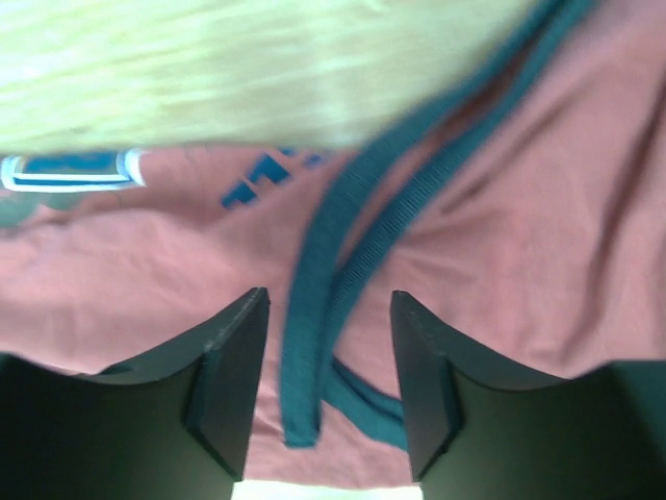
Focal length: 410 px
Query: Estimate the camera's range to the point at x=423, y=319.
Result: That's 0.110 meters.
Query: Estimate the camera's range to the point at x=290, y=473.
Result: That's 0.221 meters.
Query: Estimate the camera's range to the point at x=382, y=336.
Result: That's 0.195 meters.
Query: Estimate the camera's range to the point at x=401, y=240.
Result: That's 0.182 meters.
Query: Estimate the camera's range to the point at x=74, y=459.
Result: That's 0.046 meters.
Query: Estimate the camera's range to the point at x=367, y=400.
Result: That's 0.201 meters.
